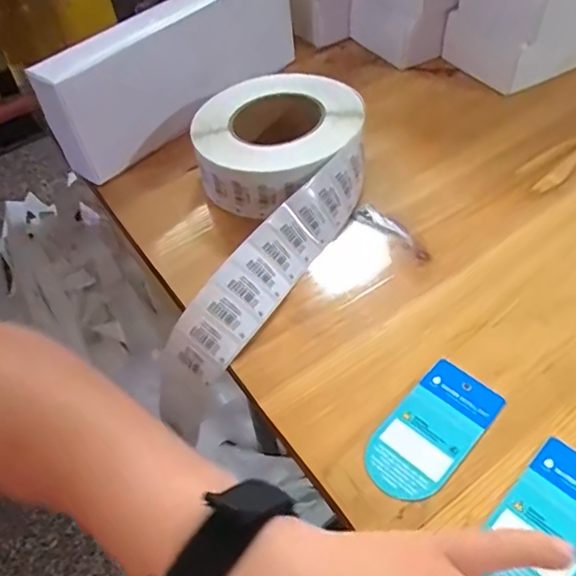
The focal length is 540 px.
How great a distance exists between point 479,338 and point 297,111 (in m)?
0.269

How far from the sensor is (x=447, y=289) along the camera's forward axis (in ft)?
1.301

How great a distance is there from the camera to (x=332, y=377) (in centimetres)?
35.5

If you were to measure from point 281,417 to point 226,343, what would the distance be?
0.066m

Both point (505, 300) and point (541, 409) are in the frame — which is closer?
point (541, 409)

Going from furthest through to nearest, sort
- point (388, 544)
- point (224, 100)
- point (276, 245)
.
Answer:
point (224, 100) → point (276, 245) → point (388, 544)

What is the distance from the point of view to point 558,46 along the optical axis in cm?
54.0

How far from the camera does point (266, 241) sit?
407mm

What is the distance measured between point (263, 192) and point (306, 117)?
0.386 feet

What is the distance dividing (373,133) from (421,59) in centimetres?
14.5

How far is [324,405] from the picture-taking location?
0.343m

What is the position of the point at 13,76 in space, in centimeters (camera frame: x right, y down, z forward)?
(-79.2, -60.8, 155.9)

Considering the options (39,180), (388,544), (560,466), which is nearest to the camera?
(388,544)

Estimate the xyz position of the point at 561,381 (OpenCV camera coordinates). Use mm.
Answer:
(169, 58, 341)

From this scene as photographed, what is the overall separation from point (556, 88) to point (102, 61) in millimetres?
437

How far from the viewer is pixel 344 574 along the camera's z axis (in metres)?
0.207

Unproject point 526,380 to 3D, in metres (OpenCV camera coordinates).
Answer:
(0.149, 0.058, 0.343)

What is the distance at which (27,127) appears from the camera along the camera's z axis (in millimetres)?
1885

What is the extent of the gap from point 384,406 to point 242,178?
0.695 feet

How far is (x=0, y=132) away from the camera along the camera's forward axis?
6.309 ft

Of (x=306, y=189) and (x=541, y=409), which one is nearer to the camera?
(x=541, y=409)

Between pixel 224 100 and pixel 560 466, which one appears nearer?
pixel 560 466

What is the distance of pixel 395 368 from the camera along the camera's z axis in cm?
35.7
